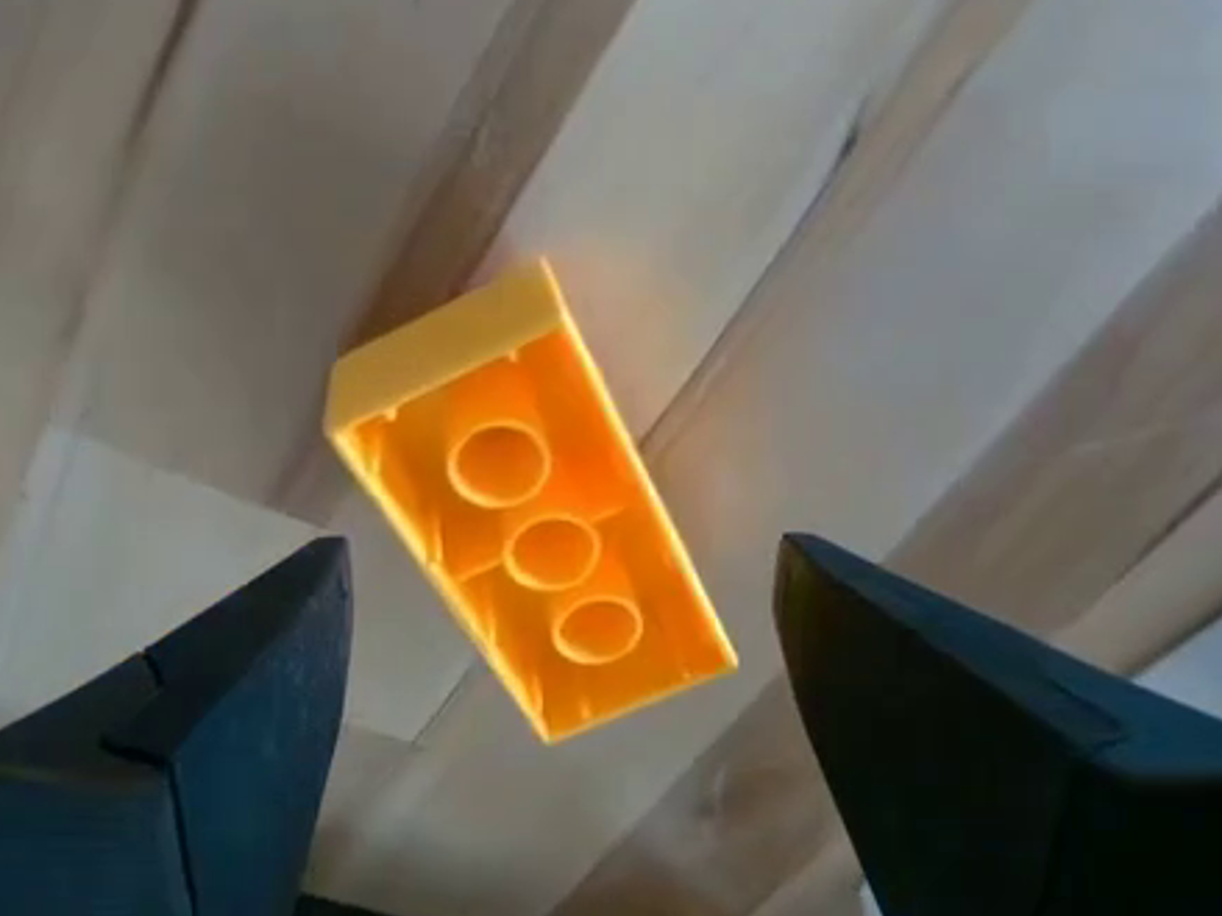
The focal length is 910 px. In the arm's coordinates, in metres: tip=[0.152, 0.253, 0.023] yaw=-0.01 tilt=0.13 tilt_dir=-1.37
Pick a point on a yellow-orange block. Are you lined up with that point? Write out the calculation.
Yellow-orange block: at (541, 502)
Where the gripper would land: (565, 526)
Offset right in the picture ≈ -0.004 m
Offset up in the picture ≈ 0.003 m
Picture right, in the arm's axes = (cos(yaw), sin(yaw)) = (cos(-0.01), sin(-0.01)) = (1.000, -0.010)
Picture up, in the arm's axes = (-sin(yaw), cos(yaw)) = (0.010, 1.000)
Move = offset right · picture right + offset up · picture up = -0.004 · (1.000, -0.010) + 0.003 · (0.010, 1.000) = (-0.004, 0.003) m
New position = tip + move = (0.152, 0.253) + (-0.004, 0.003) = (0.148, 0.256) m
Distance to move = √((-0.004)² + 0.003²) = 0.005 m
Lined up (within 0.02 m)? 0.005 < 0.02, so yes
